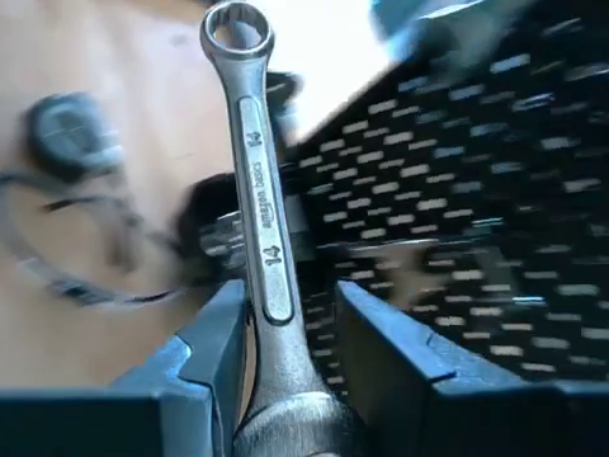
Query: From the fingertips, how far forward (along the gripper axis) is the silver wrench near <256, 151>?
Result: 1.1 cm.
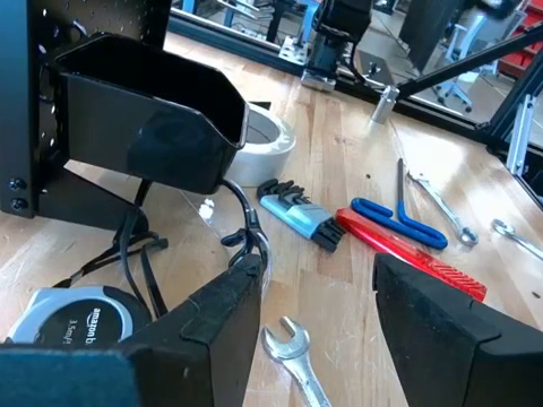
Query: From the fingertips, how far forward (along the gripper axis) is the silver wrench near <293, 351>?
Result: 7.9 cm.
